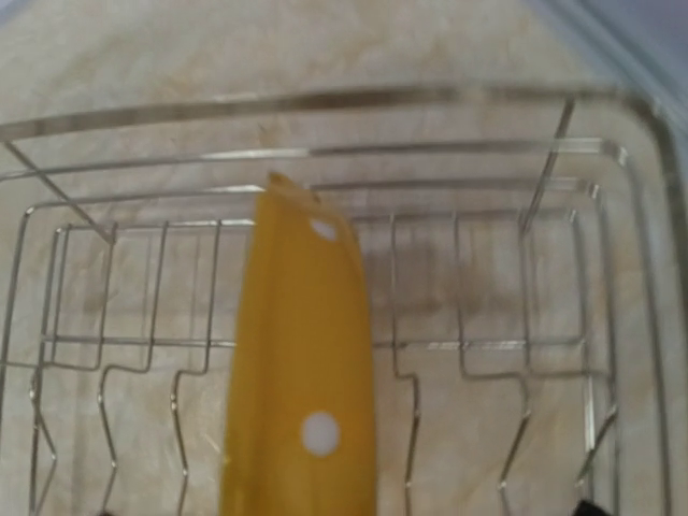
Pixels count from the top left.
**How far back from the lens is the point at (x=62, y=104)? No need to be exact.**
Close to 0.35 m.

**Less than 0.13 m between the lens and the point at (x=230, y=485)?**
Yes

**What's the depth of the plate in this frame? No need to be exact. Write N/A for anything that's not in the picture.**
0.09 m.

